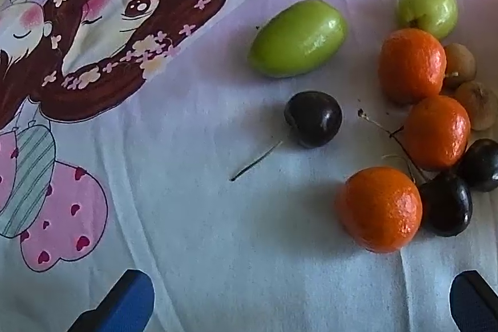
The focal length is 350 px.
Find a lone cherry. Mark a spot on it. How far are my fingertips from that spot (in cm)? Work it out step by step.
Where the fingertips would meet: at (299, 264), depth ≈ 13.1 cm
Lone cherry: at (313, 119), depth ≈ 15.7 cm
Forward = object depth - fingertip depth = 15.7 - 13.1 = 2.6 cm
Right of the fingertips ≈ 0.6 cm
Down from the fingertips ≈ -5.9 cm
Straight-line distance = √(forward² + right² + down²) = √(2.6² + 0.6² + (-5.9)²) = 6.5 cm
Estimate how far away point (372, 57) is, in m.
0.186
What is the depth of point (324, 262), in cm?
14.9
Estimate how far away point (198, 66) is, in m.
0.185
